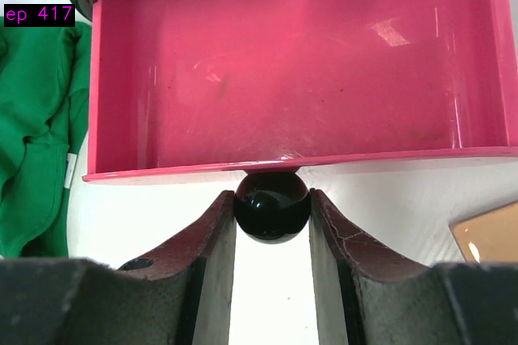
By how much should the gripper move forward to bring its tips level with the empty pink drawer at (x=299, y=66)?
0.054 m
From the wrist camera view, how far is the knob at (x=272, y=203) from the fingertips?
0.019 m
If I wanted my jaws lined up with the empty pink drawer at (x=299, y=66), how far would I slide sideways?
right by 0.012 m
